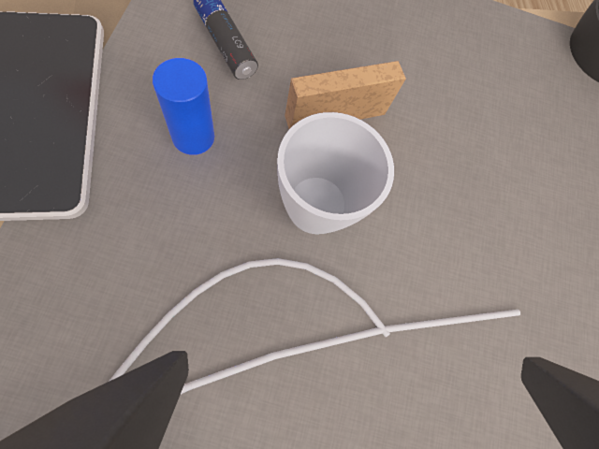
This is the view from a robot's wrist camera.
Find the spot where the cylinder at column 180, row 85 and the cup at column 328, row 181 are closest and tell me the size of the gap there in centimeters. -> 4.9 centimetres
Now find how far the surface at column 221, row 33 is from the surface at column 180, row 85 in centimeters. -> 8.4 centimetres
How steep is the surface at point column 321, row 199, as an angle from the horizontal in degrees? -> 0°
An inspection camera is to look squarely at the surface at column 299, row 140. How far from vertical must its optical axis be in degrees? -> 84°
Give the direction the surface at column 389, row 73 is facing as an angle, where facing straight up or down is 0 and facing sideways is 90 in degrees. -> 0°
